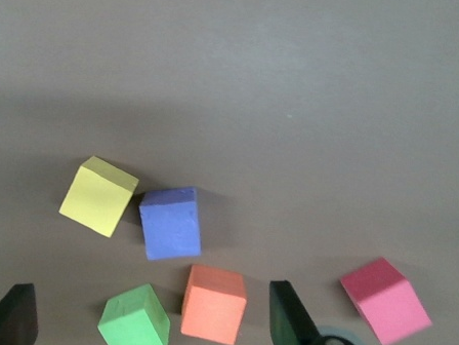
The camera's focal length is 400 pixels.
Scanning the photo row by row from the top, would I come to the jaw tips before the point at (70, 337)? yes
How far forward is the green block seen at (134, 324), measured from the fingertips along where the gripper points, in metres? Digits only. 0.264
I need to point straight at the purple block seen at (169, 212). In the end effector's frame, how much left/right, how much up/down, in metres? right 0.002, then down 0.044
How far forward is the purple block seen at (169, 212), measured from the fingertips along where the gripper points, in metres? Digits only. 0.256
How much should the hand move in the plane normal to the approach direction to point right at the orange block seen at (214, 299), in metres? right 0.052, then down 0.145
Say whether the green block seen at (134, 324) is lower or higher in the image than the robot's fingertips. lower
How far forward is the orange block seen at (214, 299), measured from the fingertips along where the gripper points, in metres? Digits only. 0.258
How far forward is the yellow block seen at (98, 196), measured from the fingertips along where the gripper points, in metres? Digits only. 0.259
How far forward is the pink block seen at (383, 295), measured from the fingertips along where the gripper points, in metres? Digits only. 0.248
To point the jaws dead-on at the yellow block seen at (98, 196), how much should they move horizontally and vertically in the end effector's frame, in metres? left 0.073, then down 0.028
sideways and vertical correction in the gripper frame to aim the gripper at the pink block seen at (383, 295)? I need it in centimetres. right 23.5, then down 13.6
